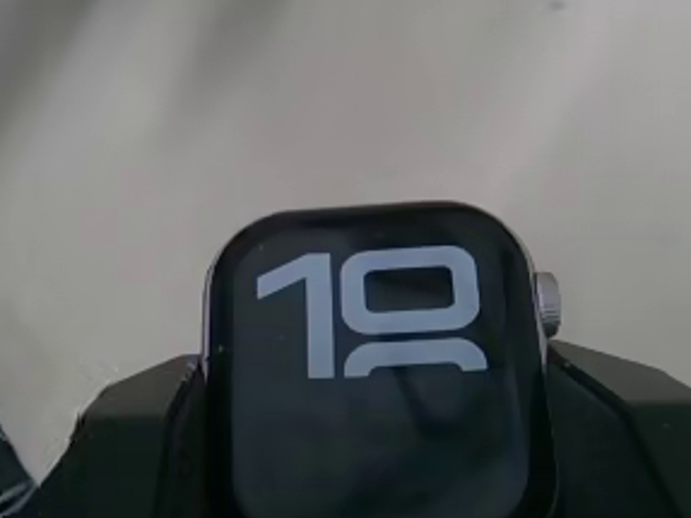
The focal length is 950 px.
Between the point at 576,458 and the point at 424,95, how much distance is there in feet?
0.397

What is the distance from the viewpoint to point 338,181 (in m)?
0.207

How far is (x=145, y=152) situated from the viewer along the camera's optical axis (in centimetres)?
25.2

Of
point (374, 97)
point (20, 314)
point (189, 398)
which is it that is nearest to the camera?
point (189, 398)

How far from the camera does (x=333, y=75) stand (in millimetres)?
215

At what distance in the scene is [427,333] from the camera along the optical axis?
0.092 meters

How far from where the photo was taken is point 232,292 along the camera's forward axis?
9.7cm

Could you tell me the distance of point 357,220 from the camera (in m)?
0.099

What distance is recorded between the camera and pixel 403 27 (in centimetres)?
20.6

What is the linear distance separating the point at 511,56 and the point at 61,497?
0.140m

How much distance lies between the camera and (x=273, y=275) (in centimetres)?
9.7

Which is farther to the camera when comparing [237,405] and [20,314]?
[20,314]

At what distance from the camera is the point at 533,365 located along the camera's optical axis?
0.300ft

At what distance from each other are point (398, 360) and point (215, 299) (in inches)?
0.81

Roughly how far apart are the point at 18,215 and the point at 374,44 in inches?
5.32

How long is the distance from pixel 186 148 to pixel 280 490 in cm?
16.5

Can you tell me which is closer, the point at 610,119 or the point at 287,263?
the point at 287,263

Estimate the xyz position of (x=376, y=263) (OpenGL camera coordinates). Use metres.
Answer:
(0.003, -0.001, -0.096)

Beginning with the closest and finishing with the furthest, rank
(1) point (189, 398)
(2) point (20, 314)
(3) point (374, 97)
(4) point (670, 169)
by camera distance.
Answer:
(1) point (189, 398) → (4) point (670, 169) → (3) point (374, 97) → (2) point (20, 314)

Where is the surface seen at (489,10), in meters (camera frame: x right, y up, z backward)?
(0.028, 0.049, -0.193)

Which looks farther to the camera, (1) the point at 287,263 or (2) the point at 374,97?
(2) the point at 374,97

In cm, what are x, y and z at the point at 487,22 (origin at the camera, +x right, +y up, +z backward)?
(2.8, 4.7, -19.2)

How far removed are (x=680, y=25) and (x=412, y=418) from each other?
0.108 m
